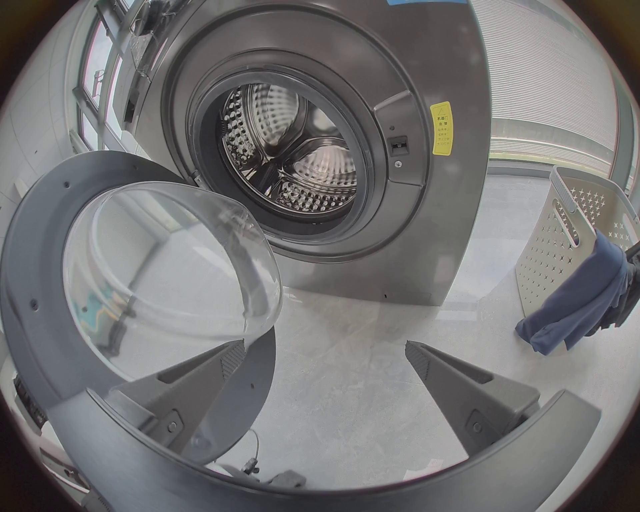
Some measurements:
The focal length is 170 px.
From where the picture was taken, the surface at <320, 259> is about 16.0 inches away.
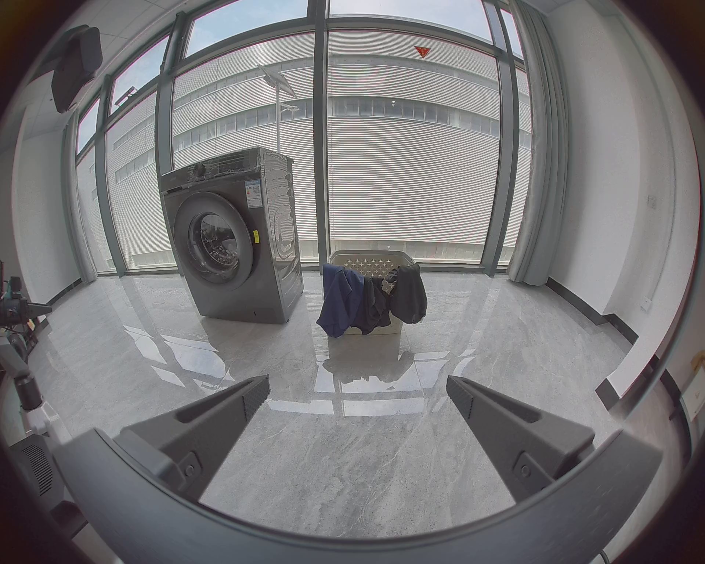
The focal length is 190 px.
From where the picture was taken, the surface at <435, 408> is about 22.0 inches away.
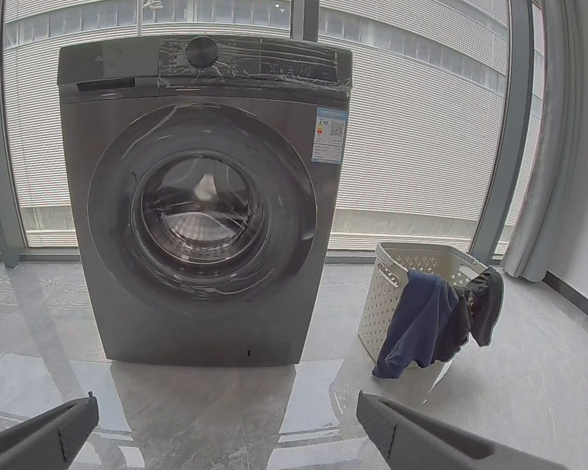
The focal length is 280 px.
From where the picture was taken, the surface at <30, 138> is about 36.2 inches away.
